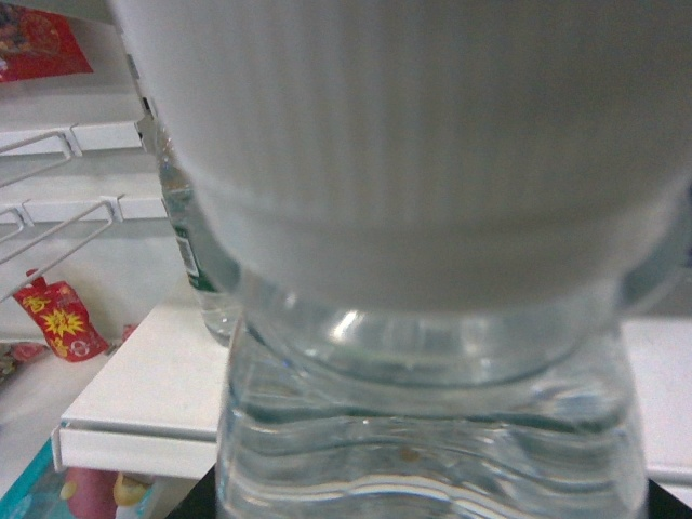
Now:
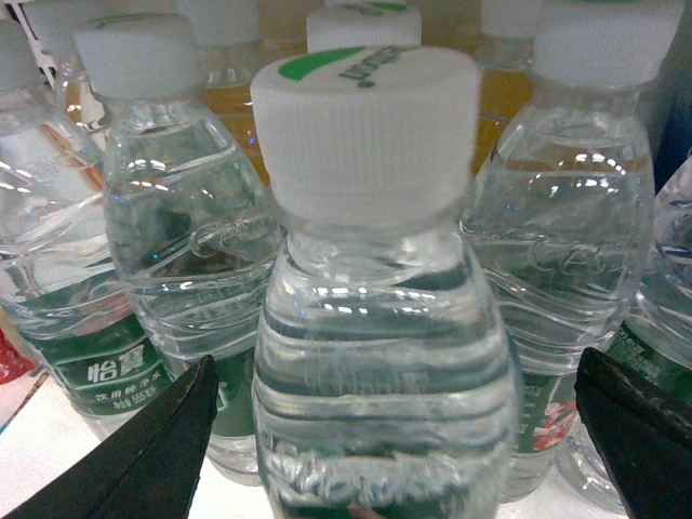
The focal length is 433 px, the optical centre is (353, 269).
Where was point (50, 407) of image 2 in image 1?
[160, 321]
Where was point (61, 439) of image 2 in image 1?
[172, 337]
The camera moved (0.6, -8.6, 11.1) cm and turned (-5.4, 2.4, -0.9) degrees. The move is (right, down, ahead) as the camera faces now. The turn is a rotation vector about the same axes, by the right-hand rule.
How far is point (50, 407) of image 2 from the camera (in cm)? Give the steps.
Match in image 1: (160, 321)
Lens distortion: small
Without the rotation = (160, 321) rotated by (5.4, -2.4, 0.9) degrees = (139, 277)
Shift in y = 277 - 407 = -130 px
Pixels from centre = 277 - 269 = 8 px
Depth = (focal length × move down - pixels from centre × move ahead) / shift = (433 × (-8.6) - 8 × 11.1) / (-130) = (-3723.8 - 88.8) / (-130) = -3812.6 / (-130) = 29.3 cm
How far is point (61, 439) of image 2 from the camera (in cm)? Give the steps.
Match in image 1: (172, 337)
Lens distortion: small
Without the rotation = (172, 337) rotated by (5.4, -2.4, 0.9) degrees = (152, 294)
Shift in y = 294 - 439 = -145 px
Pixels from centre = 294 - 269 = 25 px
Depth = (focal length × move down - pixels from centre × move ahead) / shift = (433 × (-8.6) - 25 × 11.1) / (-145) = (-3723.8 - 277.5) / (-145) = -4001.3 / (-145) = 27.6 cm
